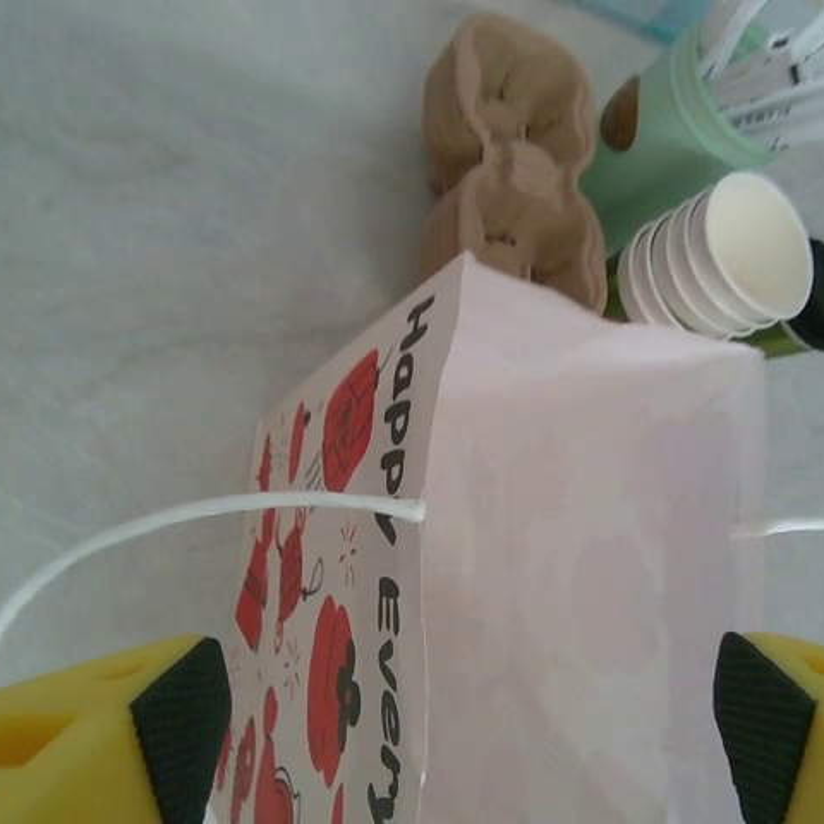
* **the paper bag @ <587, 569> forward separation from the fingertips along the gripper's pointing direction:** 6 inches
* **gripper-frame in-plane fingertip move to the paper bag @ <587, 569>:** right by 2 inches; down by 4 inches
